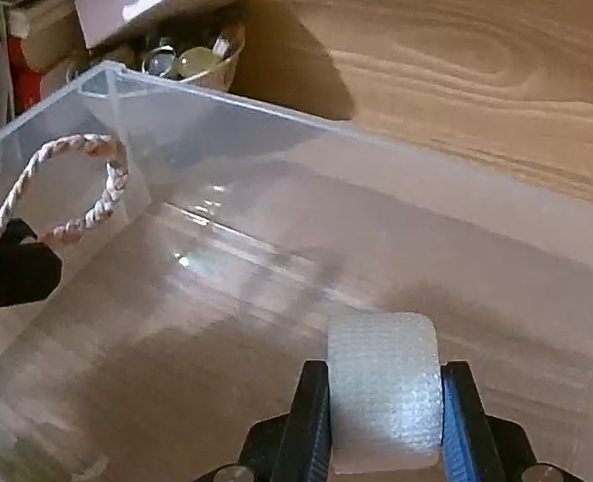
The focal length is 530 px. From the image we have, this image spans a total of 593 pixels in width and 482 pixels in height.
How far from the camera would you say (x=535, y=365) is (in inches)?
7.61

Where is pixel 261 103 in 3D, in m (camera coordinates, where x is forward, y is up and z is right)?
(0.199, 0.053, -0.014)

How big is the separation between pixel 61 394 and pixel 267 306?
0.318 ft

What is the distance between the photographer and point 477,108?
0.286 m

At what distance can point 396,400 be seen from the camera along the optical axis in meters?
0.106

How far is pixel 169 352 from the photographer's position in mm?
209

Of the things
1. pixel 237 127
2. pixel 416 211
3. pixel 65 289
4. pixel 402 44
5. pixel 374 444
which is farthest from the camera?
pixel 402 44

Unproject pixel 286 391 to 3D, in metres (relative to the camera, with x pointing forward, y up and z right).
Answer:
(0.194, -0.057, -0.005)

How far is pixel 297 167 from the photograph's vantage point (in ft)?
0.675

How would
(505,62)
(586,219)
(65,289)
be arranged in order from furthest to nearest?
(505,62)
(65,289)
(586,219)

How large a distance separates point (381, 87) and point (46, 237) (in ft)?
0.704

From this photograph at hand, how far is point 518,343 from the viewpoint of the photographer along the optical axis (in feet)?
0.657

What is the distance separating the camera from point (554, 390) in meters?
0.184

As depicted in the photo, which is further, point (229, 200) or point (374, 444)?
point (229, 200)

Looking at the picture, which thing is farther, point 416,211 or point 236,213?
point 236,213

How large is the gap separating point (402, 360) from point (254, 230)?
0.486 feet

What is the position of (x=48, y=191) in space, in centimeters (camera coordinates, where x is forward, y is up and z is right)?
(22.4, 2.2, -11.5)

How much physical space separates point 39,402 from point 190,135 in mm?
131

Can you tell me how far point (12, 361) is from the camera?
208mm

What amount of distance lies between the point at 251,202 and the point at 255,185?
11 mm

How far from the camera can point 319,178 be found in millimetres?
203

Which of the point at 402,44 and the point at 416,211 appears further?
the point at 402,44

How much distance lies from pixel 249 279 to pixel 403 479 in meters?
0.111
